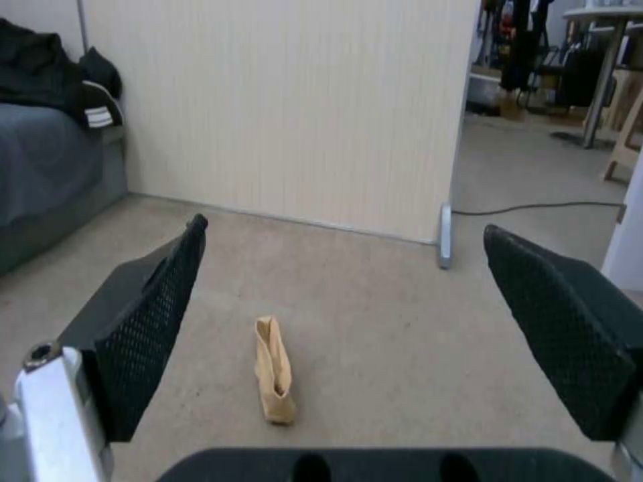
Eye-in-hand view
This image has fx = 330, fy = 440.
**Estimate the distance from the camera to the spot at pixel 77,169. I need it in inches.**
~39.4 in.

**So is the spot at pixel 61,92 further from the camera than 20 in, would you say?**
Yep.

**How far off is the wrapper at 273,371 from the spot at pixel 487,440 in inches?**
~15.1 in.

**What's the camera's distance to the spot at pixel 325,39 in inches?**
~40.1 in.

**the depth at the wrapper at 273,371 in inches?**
~22.9 in.

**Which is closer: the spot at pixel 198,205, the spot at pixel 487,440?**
The spot at pixel 487,440.

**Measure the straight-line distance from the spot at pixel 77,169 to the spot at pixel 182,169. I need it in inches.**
~12.9 in.

